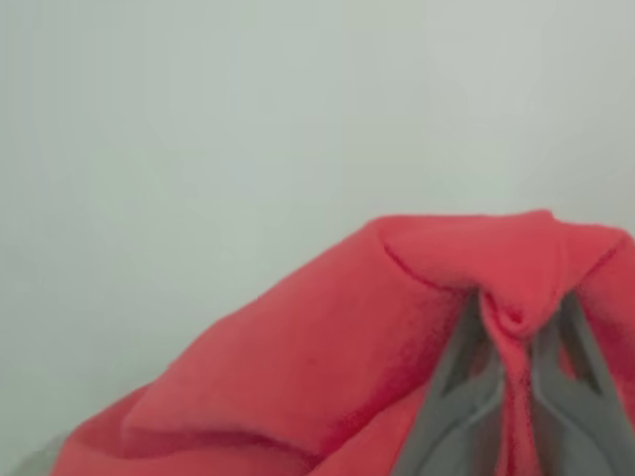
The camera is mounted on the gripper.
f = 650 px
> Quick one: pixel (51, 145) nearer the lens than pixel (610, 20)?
No
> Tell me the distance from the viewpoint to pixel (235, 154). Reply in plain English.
It's 47.2 cm away.
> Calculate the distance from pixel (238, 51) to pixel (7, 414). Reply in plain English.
I'd say 42.5 cm.
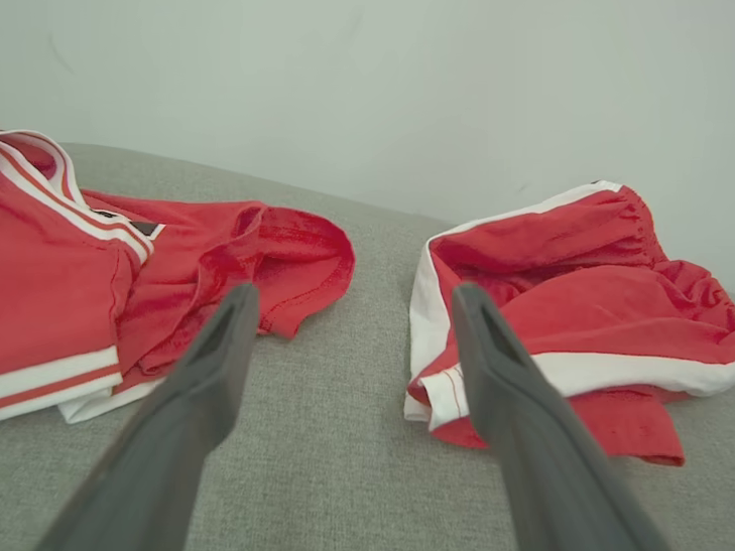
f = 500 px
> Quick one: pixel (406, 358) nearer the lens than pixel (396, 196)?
Yes
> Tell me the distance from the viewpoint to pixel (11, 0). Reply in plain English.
It's 46.7 cm away.
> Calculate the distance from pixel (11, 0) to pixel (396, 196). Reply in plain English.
I'd say 47.0 cm.
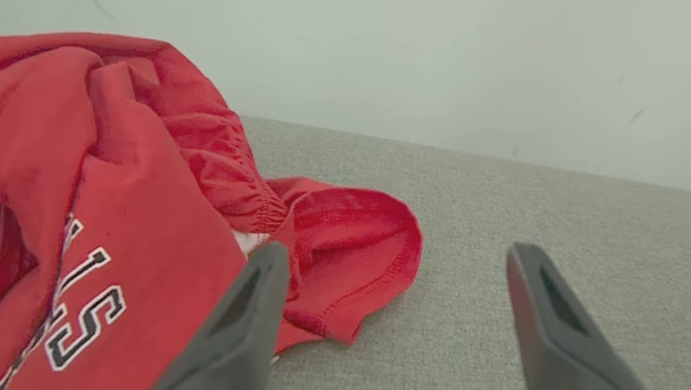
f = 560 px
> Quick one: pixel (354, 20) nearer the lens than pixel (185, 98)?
No
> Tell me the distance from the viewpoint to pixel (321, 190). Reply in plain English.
It's 26.6 cm away.
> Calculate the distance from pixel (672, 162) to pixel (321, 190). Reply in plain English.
I'd say 49.6 cm.
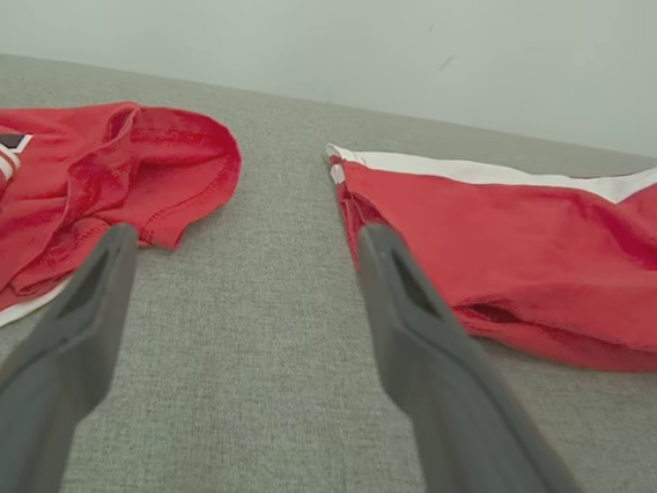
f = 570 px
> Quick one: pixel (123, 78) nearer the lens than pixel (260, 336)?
No
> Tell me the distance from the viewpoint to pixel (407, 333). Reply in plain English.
It's 8.2 cm away.
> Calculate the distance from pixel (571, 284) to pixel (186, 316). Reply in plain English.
I'd say 16.3 cm.
